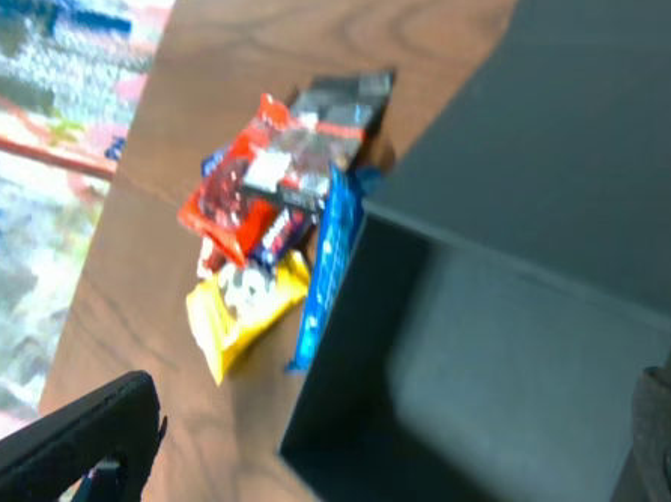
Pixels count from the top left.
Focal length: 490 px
> If the photo were cut vertically halfway between the yellow packet at x=239, y=299 and the blue packet at x=340, y=221, would the yellow packet at x=239, y=299 be on the right or left piece?
left
> If the blue packet at x=340, y=221 is pushed straight away from the yellow packet at x=239, y=299, which way does the blue packet at x=340, y=221 slide in the image, left or right?
right
